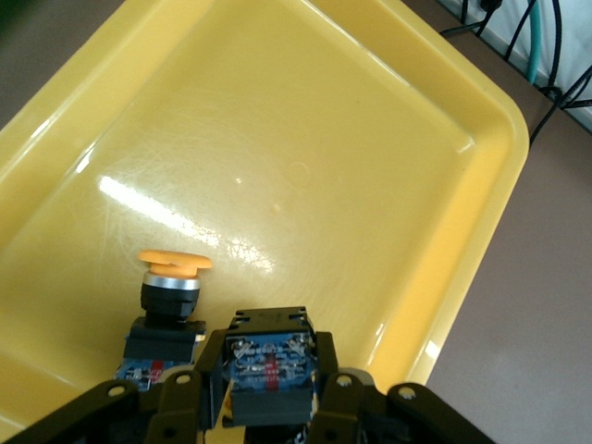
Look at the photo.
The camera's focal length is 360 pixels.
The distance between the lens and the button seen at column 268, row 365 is 0.139 metres.
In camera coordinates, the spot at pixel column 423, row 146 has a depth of 0.272 metres.
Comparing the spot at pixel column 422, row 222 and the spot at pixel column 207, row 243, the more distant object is the spot at pixel column 422, row 222.
